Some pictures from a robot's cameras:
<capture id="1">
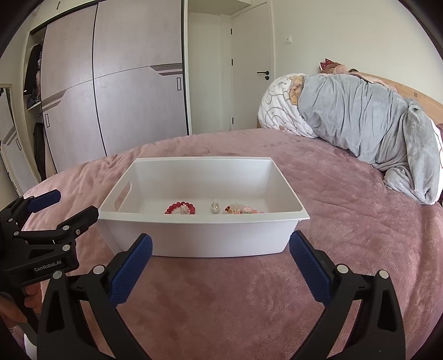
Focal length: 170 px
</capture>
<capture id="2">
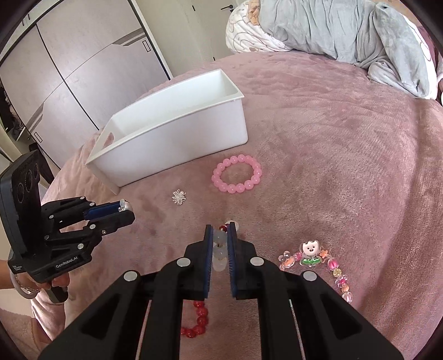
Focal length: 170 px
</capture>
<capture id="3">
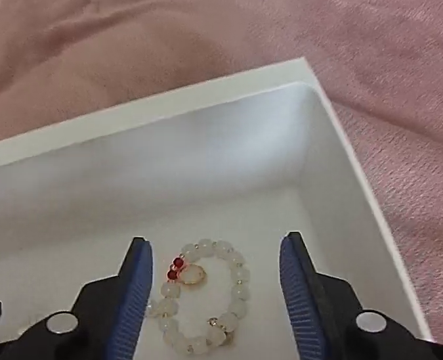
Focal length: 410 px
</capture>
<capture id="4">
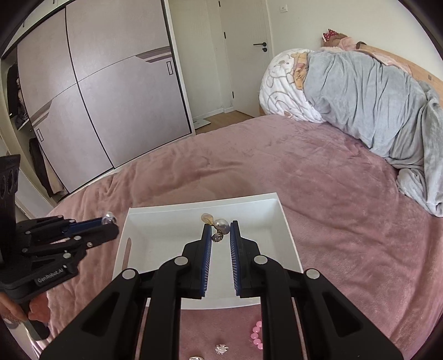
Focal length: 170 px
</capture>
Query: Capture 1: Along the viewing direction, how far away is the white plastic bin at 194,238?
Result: 21.4 cm.
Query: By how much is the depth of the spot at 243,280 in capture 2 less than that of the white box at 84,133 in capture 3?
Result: 10.8 cm.
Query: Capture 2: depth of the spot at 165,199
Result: 24.9 cm.
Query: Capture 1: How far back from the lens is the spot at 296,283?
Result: 19.5 cm.
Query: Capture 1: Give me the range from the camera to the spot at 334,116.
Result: 62.2 cm.
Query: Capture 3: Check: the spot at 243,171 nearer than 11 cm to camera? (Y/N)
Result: N.
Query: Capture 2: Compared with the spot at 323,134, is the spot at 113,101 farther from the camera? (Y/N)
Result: Y.
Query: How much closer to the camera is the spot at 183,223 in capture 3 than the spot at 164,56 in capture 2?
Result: 151.9 cm.
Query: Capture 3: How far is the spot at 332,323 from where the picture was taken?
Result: 8.3 cm.
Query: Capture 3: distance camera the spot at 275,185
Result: 24.6 cm.
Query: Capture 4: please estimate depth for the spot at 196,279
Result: 7.0 cm.
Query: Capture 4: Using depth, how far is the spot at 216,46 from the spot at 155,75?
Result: 116.7 cm.
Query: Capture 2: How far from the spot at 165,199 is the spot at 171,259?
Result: 9.6 cm.
